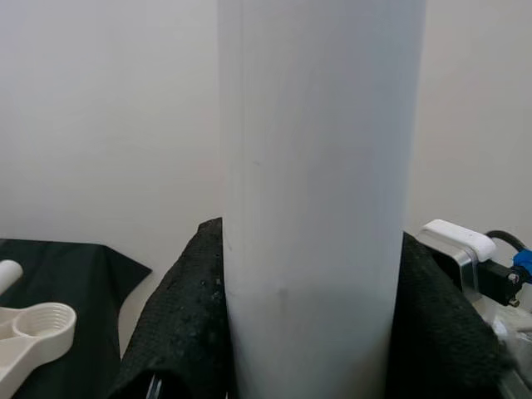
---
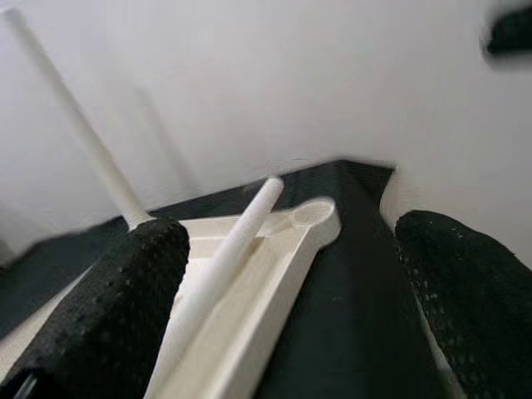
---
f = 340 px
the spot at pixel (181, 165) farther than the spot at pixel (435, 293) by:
682 millimeters
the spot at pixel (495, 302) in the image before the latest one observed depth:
194 millimeters
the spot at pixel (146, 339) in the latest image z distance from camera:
71 millimeters
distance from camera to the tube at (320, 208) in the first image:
55 millimeters
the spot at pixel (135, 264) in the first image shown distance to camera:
674 millimeters
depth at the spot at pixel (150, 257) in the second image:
75 millimeters
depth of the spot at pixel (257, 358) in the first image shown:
61 millimeters
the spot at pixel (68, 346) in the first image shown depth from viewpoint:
427 millimeters
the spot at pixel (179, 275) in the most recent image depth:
86 millimeters
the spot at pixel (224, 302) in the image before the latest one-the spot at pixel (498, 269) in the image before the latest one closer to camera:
The spot at pixel (224, 302) in the image before the latest one
